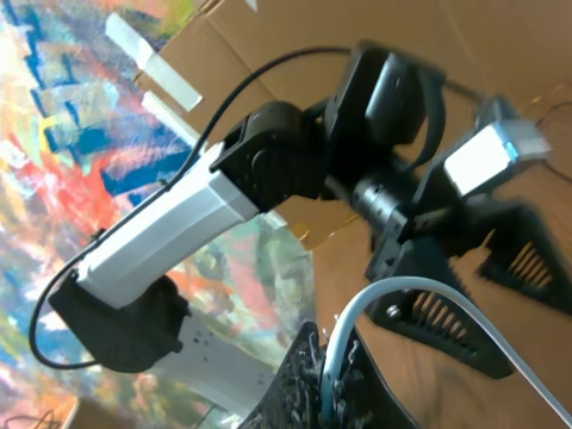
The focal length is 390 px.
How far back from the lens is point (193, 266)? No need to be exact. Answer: about 1.14 meters
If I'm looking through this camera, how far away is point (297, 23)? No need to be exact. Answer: about 0.77 meters
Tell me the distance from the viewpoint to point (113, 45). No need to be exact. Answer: about 0.83 meters
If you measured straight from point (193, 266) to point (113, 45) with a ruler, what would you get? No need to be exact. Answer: about 0.60 meters
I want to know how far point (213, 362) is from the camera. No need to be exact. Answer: about 0.45 meters
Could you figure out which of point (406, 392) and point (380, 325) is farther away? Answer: point (406, 392)
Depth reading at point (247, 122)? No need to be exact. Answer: about 0.32 meters
